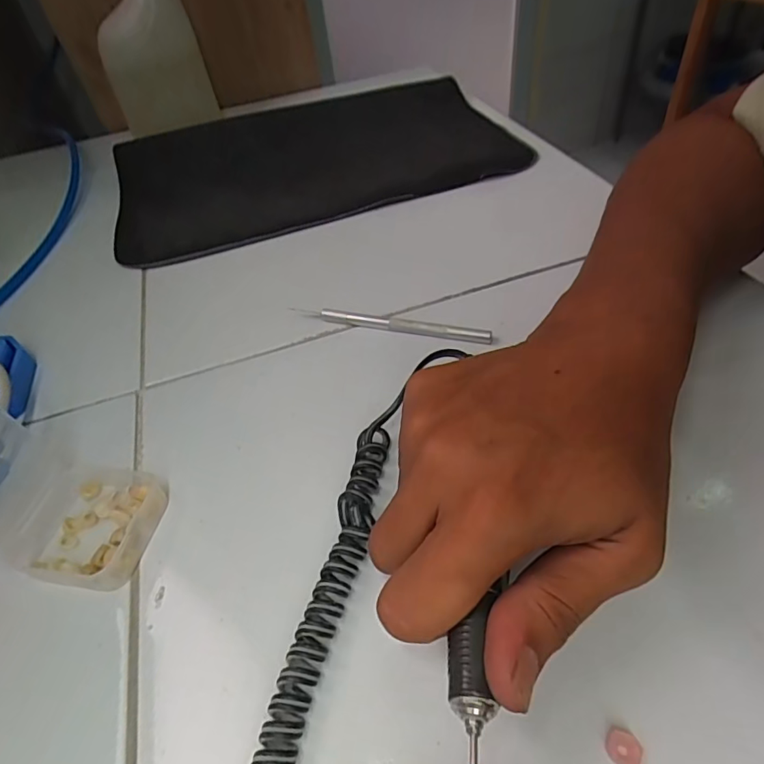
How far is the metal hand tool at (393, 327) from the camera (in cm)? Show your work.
Opposite edges: (293, 310), (493, 337)
True span parallel to the image plane ~ 13.4 cm
Span in pixels = sqrt((493 - 293)**2 + (337 - 310)**2) = 202 px
Focal length ~ 500 px
Depth = focal length * true span / span in pixels = 500 * 13.4 / 202 = 33.2 cm
